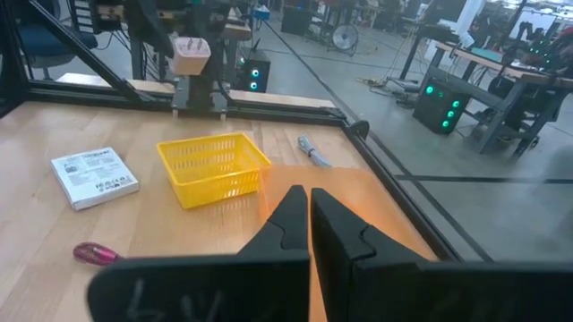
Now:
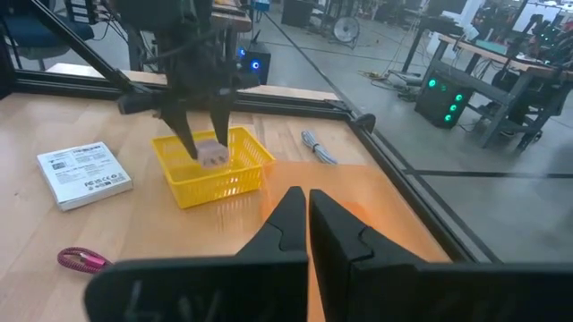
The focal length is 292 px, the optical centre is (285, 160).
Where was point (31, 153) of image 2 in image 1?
[44, 158]
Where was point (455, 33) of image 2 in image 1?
[451, 41]
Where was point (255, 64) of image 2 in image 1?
[255, 72]
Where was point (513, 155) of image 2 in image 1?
[510, 160]
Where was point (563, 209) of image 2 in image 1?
[560, 214]
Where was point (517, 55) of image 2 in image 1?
[511, 63]
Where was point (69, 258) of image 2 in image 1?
[84, 252]
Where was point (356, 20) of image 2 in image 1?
[355, 27]
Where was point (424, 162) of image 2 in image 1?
[422, 167]
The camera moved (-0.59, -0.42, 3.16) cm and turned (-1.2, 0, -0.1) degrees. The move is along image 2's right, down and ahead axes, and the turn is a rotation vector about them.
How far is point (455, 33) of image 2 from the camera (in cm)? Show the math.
Same point in image 1: (451, 41)
Lens distortion: small
With the camera's turn undone = (451, 41) rotated by (1.2, 0, 0.1) degrees = (453, 34)
Shift in x = 453 − 455 = -2 px, too small to triangulate
Estimated depth ≈ 346.7 cm
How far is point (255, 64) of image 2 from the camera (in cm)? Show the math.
Same point in image 1: (255, 72)
Lens distortion: small
With the camera's turn undone = (255, 72) rotated by (1.2, 0, 0.1) degrees = (255, 65)
Shift in y = 65 − 64 = 1 px, too small to triangulate
Estimated depth ≈ 282.9 cm
